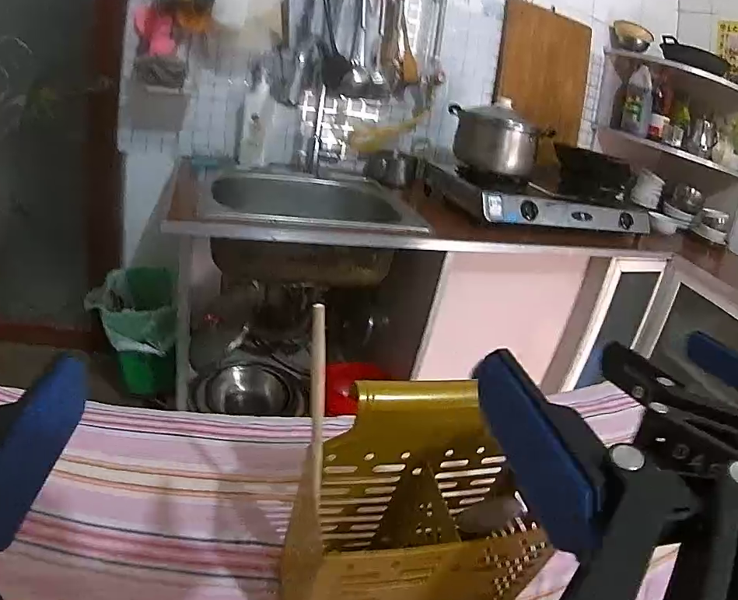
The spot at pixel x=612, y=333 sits 1454 mm from the camera.
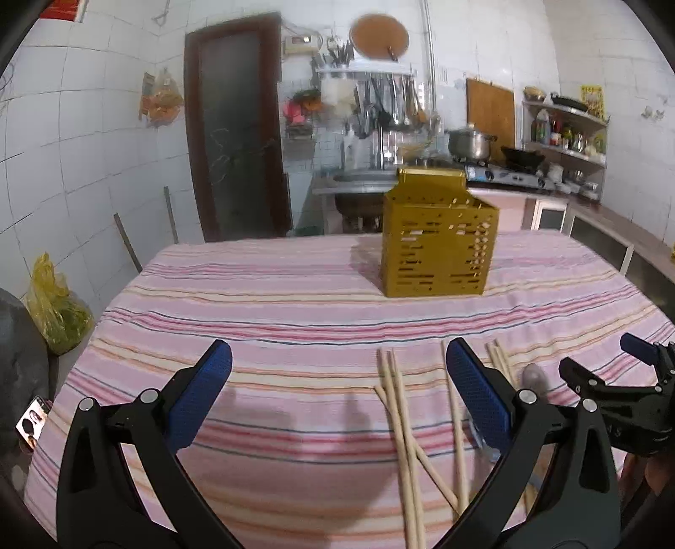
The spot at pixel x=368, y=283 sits 379 mm from the camera.
